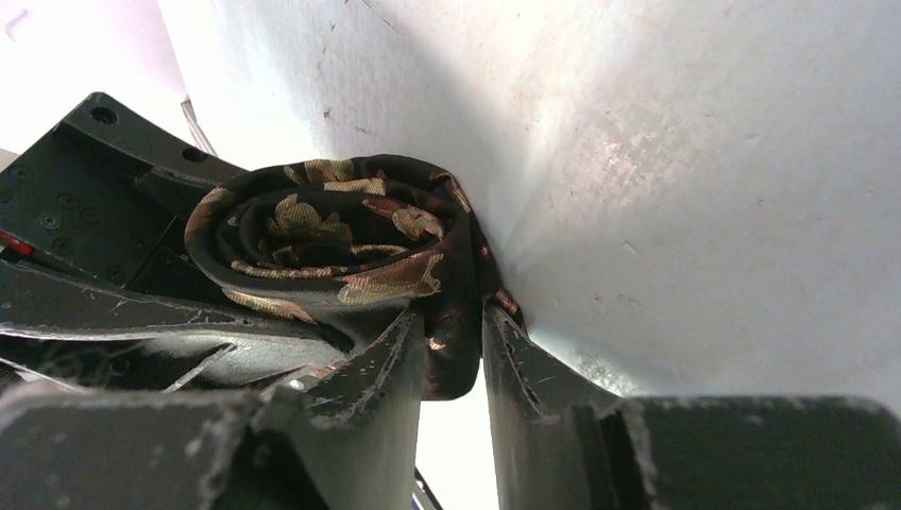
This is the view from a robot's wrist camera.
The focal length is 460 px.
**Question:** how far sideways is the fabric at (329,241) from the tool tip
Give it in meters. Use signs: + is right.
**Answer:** -0.041

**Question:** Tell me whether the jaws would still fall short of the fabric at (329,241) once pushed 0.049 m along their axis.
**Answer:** nope

